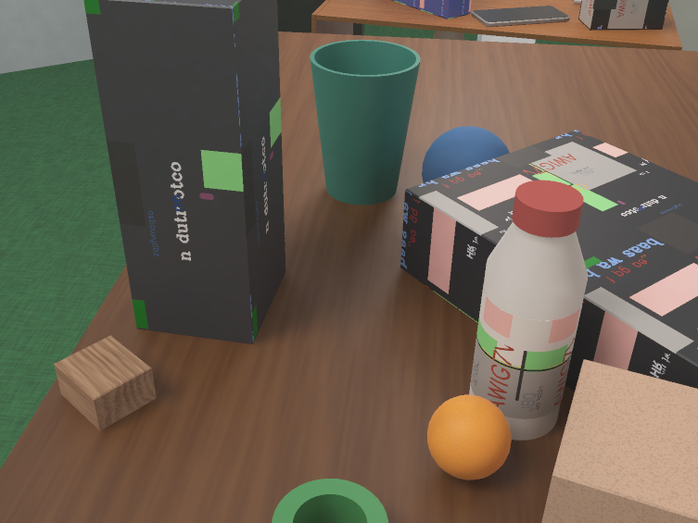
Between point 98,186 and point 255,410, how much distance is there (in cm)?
223.0

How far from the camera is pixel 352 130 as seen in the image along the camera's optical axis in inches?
22.63

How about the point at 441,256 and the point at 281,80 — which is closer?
the point at 441,256

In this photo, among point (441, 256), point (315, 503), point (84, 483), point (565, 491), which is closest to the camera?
point (565, 491)

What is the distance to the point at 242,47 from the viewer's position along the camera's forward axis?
1.266 feet

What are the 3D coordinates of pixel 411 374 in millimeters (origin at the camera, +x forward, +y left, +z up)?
(453, -35, -64)

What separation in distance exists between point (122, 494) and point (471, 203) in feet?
0.857

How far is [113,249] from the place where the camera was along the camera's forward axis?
2204mm

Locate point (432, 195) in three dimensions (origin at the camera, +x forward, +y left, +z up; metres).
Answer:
(0.502, -0.052, 0.041)

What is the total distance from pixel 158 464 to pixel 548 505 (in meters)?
0.187

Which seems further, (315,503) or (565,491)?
(315,503)

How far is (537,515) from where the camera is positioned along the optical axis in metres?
0.372

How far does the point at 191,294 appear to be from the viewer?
460mm

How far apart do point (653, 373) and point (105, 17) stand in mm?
314

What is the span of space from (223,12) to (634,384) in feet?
0.824

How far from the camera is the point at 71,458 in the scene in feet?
1.299

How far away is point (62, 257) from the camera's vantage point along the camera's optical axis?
216.4 centimetres

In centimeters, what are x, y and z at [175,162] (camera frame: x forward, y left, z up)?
(41.4, 9.0, 5.1)

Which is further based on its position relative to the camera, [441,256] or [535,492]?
[441,256]

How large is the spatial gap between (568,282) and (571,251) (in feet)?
0.047

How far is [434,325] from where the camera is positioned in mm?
491

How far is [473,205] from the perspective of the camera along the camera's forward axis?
49.3cm

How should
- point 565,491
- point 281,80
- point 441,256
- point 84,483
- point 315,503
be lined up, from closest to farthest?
point 565,491, point 315,503, point 84,483, point 441,256, point 281,80
